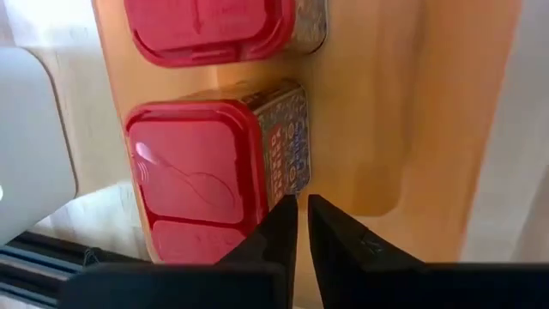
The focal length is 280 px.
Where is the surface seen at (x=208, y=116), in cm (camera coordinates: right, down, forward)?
(-2.1, -1.2, 8.5)

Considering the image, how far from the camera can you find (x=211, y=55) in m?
0.079

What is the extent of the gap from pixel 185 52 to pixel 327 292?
0.080 metres

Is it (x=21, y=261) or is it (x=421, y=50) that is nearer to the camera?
(x=421, y=50)

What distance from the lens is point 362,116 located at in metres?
0.153

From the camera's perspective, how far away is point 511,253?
0.514 feet

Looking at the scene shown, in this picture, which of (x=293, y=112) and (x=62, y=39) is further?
(x=62, y=39)

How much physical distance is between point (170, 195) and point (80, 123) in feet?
0.527

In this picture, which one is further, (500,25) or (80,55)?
(80,55)

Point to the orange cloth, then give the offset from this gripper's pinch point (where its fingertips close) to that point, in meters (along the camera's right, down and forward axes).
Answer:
(377,103), offset (0.044, -0.048, 0.038)

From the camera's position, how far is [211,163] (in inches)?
3.53

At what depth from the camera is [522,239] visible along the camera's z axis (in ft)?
0.500

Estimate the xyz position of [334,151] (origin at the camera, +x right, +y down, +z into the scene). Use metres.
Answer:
(0.034, -0.003, 0.163)

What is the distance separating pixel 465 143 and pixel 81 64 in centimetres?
24.4

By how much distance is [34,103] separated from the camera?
7.45 inches

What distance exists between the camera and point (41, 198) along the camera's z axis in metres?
0.201

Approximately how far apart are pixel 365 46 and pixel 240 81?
71mm

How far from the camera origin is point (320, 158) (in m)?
0.167
